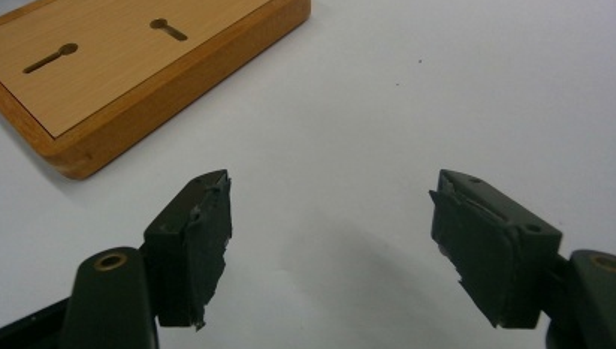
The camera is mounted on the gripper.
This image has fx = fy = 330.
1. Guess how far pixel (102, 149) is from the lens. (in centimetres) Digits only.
14.6
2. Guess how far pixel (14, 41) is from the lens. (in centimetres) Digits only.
17.0
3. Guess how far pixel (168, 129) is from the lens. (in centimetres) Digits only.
16.6
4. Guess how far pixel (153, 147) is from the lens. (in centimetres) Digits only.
16.0
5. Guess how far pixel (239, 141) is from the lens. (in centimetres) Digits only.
16.1
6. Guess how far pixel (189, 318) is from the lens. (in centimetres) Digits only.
6.9
